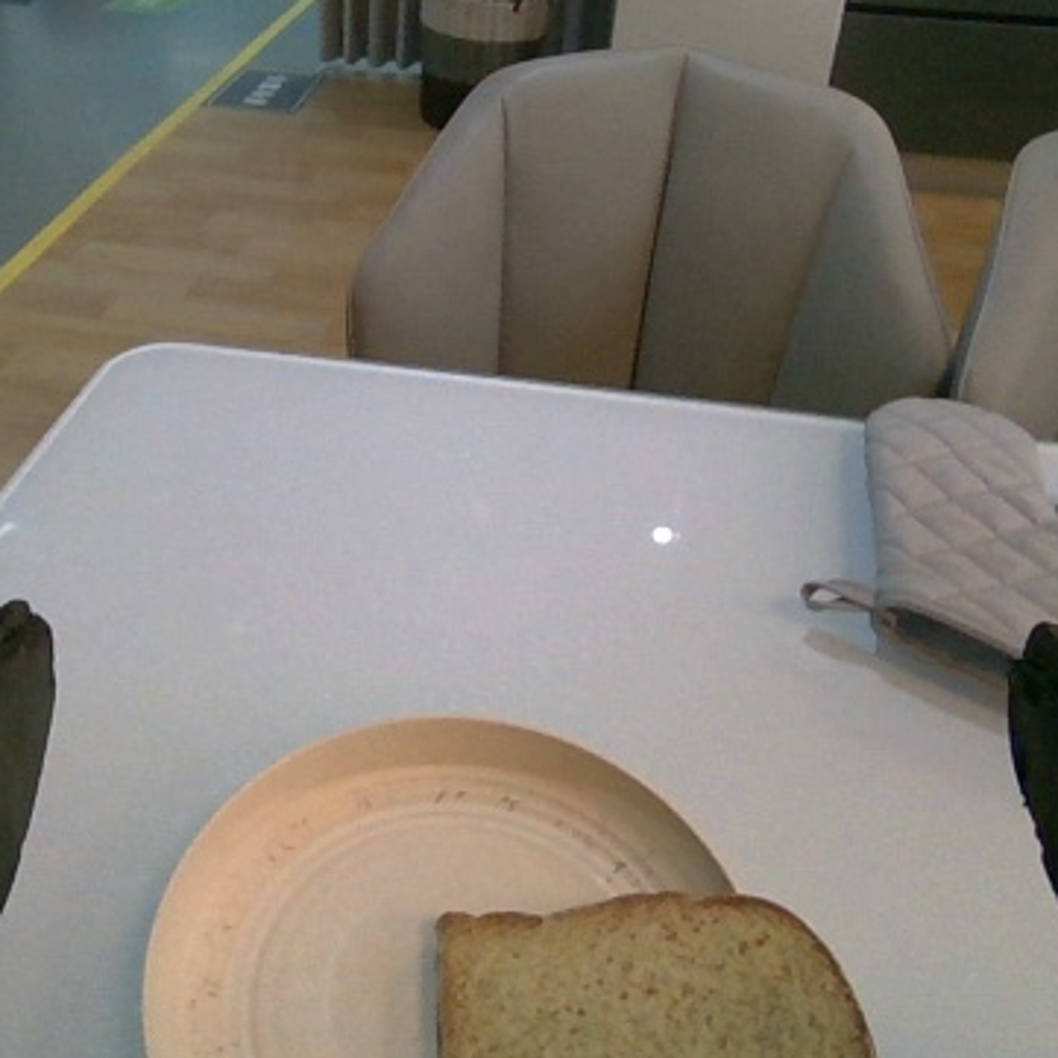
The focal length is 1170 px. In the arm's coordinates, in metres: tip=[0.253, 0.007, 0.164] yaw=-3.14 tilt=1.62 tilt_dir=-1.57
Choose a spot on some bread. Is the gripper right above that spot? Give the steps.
Bread: at (655, 1000)
Spot straight below the gripper: below the image
Gap right in the image: about 0.079 m
Gap up in the image: about 0.173 m
Image right, in the arm's axes = (cos(yaw), sin(yaw)) = (cos(-3.14), sin(-3.14)) = (-1.000, -0.002)
Image up, in the arm's axes = (-sin(yaw), cos(yaw)) = (0.002, -1.000)
Move = gap right * image right + gap up * image up = 0.079 * (-1.000, -0.002) + 0.173 * (0.002, -1.000) = (-0.079, -0.173) m
Target = tip + move = (0.253, 0.007) + (-0.079, -0.173) = (0.174, -0.166) m
Distance to move = sqrt((-0.079)^2 + (-0.173)^2) = 0.190 m
Lined up (within 0.02 m)? 0.190 >= 0.02, so no
